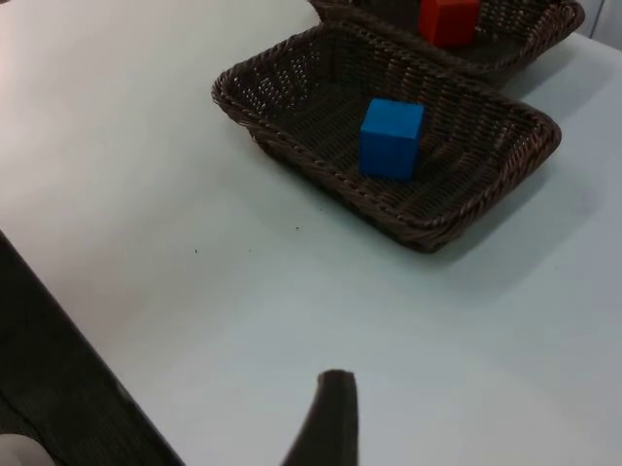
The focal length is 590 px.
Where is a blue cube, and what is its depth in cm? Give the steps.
Position in the image: (392, 126)
Opposite edges: (384, 177), (395, 101)
Span in pixels = sqrt((395 - 384)^2 + (177 - 101)^2) = 77 px
True span ≈ 6.9 cm
Depth = focal length * true span / span in pixels = 590 * 6.9 / 77 = 52.9 cm
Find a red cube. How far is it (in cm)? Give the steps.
Position in the image: (448, 21)
Opposite edges: (419, 23), (476, 23)
Span in pixels = 476 - 419 = 57 px
True span ≈ 6.4 cm
Depth = focal length * true span / span in pixels = 590 * 6.4 / 57 = 66.2 cm
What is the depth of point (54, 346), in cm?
133.8
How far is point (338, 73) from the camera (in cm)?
65.3
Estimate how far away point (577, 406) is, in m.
0.411
